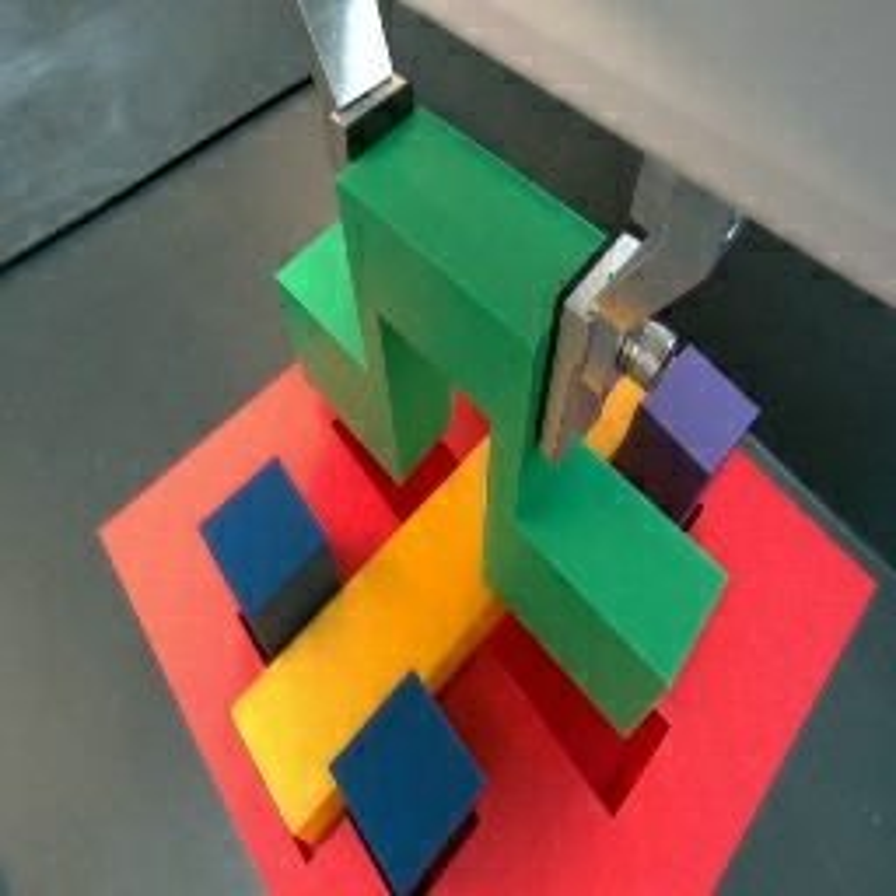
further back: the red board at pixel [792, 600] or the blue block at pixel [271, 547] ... The red board.
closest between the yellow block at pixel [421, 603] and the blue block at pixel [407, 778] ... The blue block.
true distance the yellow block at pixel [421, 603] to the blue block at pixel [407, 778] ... 52 mm.
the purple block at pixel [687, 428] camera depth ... 186 mm.
